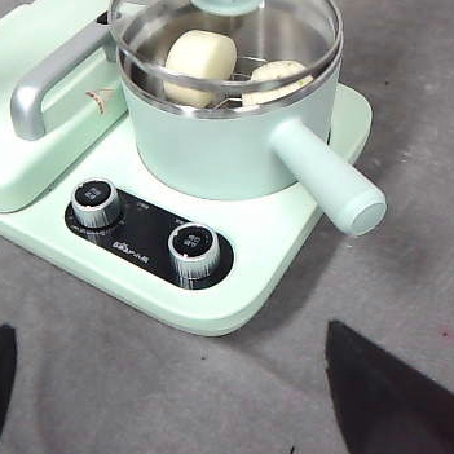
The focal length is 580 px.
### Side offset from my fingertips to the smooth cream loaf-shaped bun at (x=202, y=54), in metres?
0.025 right

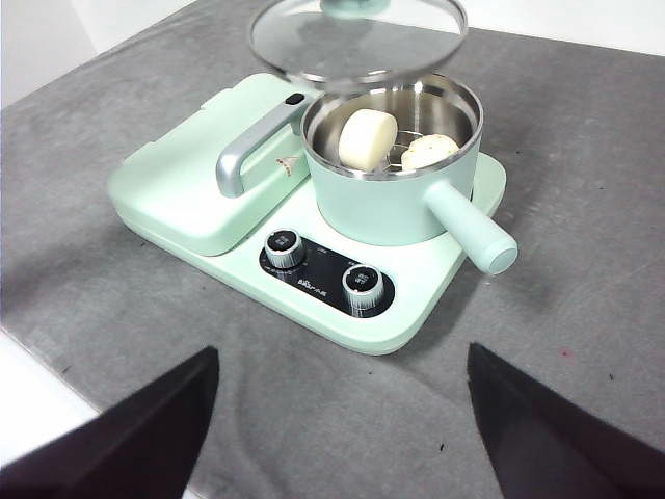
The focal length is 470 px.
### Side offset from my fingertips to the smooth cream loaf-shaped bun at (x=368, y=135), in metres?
0.025 right

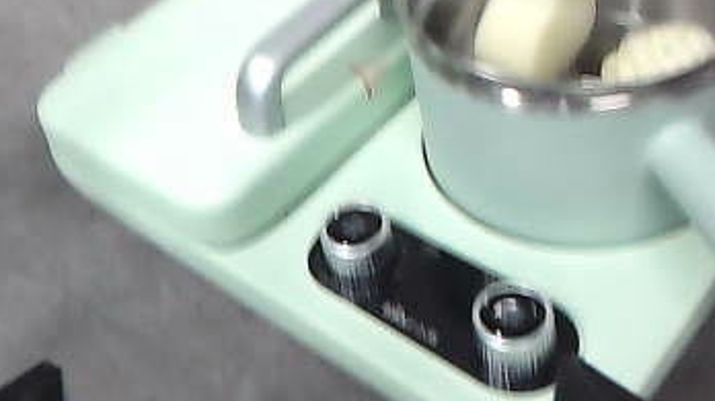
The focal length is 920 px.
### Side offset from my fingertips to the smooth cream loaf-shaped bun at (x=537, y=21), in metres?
0.107 right

